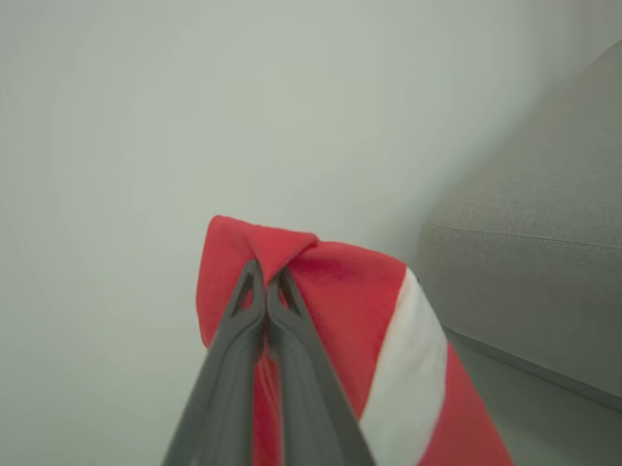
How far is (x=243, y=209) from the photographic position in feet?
2.049

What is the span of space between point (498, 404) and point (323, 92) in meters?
0.704

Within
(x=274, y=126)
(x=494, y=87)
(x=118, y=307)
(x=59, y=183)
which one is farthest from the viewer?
(x=494, y=87)

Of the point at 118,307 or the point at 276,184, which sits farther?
the point at 276,184

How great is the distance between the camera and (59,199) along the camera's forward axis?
45.9 centimetres

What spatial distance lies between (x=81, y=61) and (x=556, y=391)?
0.990 m

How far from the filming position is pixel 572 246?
0.416 metres

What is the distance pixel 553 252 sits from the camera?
0.432 meters

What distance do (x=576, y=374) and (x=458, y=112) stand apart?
664 mm

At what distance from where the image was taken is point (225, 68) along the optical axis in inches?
22.20

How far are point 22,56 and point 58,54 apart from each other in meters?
0.050

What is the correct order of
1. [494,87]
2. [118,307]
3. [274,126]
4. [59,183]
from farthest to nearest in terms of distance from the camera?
[494,87]
[274,126]
[118,307]
[59,183]

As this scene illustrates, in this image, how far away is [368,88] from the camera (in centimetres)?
72.8

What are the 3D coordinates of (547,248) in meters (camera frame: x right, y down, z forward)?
(0.307, 0.020, 0.438)

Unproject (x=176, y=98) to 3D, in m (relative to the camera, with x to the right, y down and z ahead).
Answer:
(-0.234, -0.237, 0.530)

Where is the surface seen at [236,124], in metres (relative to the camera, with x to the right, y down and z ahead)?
(-0.141, -0.207, 0.592)

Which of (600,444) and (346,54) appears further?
(346,54)

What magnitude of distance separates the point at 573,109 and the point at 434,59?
0.318m

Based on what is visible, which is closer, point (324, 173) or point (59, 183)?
point (59, 183)

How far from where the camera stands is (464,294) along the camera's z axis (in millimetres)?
570

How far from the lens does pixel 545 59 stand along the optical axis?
104.8cm

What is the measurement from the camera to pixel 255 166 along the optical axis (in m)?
0.624

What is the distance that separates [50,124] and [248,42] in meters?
0.368
